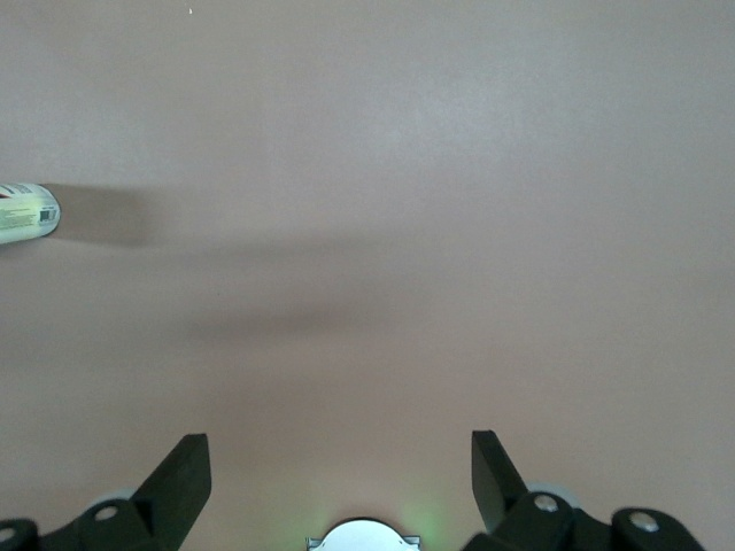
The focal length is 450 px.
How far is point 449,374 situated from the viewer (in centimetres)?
65.7

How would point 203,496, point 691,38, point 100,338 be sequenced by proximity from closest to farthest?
point 203,496
point 691,38
point 100,338

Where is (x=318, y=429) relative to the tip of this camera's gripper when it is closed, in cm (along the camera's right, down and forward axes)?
(-6.9, 17.5, 51.9)

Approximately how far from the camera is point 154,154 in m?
0.589

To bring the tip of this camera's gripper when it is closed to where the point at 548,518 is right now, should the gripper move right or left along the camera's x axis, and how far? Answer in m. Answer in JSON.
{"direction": "right", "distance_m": 0.051}

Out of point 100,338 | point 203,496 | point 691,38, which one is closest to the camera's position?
point 203,496

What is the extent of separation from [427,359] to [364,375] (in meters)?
0.096

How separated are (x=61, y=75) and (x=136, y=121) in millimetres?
107

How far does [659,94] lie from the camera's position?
55.7 centimetres

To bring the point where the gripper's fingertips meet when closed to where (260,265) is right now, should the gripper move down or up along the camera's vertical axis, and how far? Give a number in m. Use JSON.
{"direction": "up", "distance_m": 0.076}

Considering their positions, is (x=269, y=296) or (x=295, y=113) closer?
(x=295, y=113)

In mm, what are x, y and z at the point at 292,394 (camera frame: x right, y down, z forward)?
(-117, 176, 669)

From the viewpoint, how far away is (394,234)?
60.8 cm

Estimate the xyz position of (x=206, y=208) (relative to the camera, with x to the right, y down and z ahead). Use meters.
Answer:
(-0.224, -0.094, 0.605)

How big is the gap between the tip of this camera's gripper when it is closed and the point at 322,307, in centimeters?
47.6

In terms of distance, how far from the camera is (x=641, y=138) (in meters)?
0.570

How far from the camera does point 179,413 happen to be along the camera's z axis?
682 mm

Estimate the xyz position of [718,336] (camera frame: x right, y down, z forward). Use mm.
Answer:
(500, 86, 632)

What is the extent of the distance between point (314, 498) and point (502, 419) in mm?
327

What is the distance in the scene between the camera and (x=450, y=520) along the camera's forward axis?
0.718 metres

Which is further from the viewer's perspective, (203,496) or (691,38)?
(691,38)

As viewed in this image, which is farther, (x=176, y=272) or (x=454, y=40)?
(x=176, y=272)

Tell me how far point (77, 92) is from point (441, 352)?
1.978 feet

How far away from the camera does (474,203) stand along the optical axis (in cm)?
59.5

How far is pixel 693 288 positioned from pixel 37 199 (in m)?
0.885

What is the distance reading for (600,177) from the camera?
58.3cm

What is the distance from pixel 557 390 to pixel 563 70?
0.443 meters
